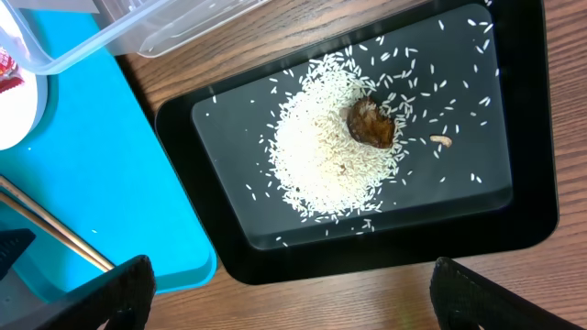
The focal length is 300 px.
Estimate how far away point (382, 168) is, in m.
0.255
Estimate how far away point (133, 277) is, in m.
0.084
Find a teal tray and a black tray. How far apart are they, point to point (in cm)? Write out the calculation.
Teal tray: at (88, 164), depth ≈ 31.9 cm
Black tray: at (470, 220), depth ≈ 25.6 cm
Gap in the image plane ≈ 37.7 cm
Depth gap = 31.9 - 25.6 = 6.3 cm
Straight-line distance = √(gap in the image plane² + depth gap²) = √(37.7² + 6.3²) = 38.2 cm
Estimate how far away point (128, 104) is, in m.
0.283
